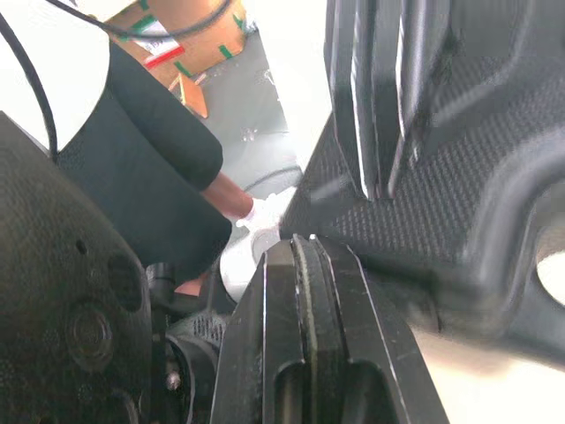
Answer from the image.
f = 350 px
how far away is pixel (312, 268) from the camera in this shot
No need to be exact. 72 millimetres
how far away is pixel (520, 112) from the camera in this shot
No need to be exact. 75 millimetres
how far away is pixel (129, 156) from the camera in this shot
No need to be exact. 557 millimetres
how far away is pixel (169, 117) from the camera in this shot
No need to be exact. 643 millimetres
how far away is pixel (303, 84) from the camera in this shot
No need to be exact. 236 millimetres
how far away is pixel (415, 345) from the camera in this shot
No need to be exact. 60 millimetres
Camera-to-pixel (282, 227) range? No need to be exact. 109 millimetres
